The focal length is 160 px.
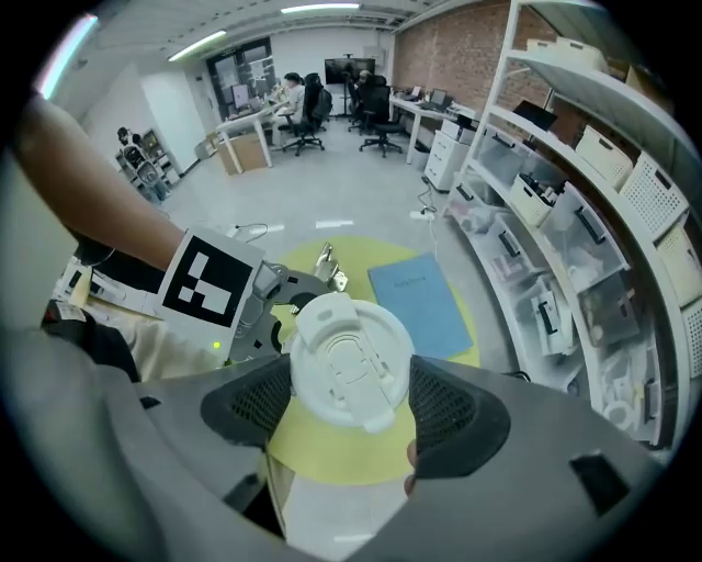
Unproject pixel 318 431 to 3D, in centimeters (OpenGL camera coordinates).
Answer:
(-5.4, -26.3, -22.3)

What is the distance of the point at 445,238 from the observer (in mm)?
1340

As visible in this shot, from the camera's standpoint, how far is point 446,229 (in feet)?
4.56

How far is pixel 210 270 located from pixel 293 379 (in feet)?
0.33

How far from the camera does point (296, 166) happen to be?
2044 millimetres

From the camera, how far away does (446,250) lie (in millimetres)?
1276

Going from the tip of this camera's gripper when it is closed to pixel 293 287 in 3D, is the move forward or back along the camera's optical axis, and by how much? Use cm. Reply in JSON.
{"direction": "forward", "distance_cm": 7.5}

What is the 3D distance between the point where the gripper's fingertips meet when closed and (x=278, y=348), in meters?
0.10

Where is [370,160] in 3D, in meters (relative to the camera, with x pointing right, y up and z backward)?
(0.285, 1.689, -2.085)

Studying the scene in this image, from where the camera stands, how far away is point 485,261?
103.0 cm

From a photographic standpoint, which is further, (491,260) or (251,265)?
(491,260)

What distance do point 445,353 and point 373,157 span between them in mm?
2707

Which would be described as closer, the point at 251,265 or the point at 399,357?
the point at 399,357

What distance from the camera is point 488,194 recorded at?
1127mm

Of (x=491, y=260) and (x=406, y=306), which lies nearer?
(x=406, y=306)

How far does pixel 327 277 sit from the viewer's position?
0.33 meters

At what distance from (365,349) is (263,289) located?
0.336 feet

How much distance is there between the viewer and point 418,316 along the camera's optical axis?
12.00 inches

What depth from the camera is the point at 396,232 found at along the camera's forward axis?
1.38m

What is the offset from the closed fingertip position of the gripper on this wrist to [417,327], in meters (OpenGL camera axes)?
(0.134, -0.040, -0.190)

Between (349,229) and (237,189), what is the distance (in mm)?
1762

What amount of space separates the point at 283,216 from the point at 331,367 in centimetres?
169.9

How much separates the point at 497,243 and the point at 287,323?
128.1 cm

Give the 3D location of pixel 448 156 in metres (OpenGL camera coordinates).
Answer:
(0.993, 1.242, -1.321)

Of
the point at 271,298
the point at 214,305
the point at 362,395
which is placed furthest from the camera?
the point at 271,298

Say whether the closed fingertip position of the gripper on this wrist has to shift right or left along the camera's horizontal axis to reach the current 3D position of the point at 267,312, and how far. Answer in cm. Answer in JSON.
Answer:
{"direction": "left", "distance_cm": 7.9}

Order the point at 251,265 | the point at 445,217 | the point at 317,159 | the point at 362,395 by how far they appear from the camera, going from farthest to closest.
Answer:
the point at 317,159 > the point at 445,217 > the point at 251,265 > the point at 362,395
